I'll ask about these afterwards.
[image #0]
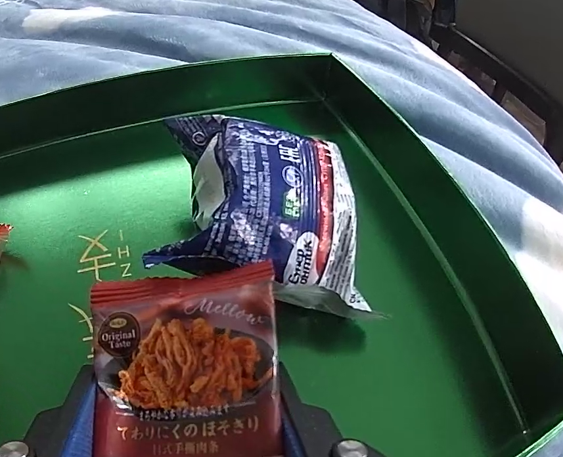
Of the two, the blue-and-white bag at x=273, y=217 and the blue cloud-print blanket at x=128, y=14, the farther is the blue cloud-print blanket.
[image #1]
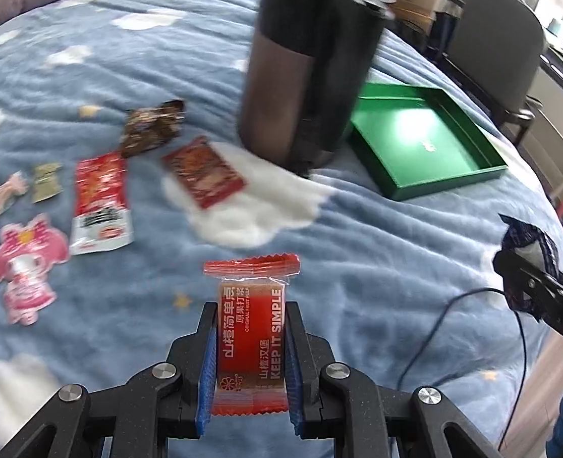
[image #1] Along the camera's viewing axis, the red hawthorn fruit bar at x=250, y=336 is 103 mm out.
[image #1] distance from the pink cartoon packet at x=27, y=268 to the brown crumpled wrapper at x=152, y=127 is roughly 215 mm
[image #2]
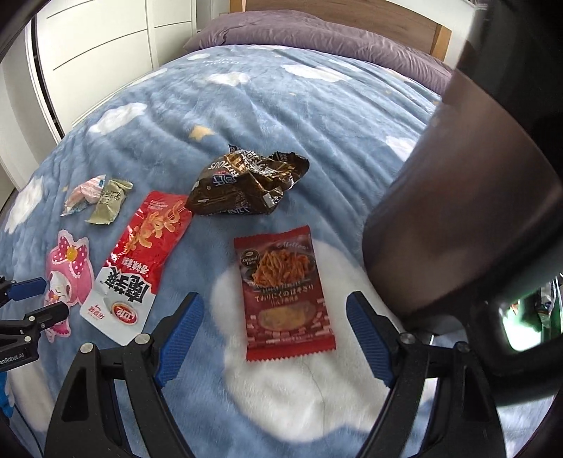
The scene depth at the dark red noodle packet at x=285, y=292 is 136 mm.
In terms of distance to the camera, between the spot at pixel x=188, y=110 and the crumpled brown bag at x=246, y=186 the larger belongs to the spot at pixel x=188, y=110.
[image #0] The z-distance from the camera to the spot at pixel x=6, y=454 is 59 mm.
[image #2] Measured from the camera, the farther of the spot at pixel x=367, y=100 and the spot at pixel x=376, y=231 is the spot at pixel x=367, y=100.
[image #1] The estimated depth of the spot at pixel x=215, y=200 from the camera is 328 mm.
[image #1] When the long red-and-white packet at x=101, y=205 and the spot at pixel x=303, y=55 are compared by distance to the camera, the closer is the spot at pixel x=303, y=55.
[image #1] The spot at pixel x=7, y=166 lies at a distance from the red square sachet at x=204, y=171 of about 288 mm.
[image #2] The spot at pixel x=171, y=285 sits 144 mm from the camera.
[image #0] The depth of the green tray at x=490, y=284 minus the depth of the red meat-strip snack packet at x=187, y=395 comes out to 57 mm.
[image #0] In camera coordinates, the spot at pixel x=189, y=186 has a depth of 183 mm.
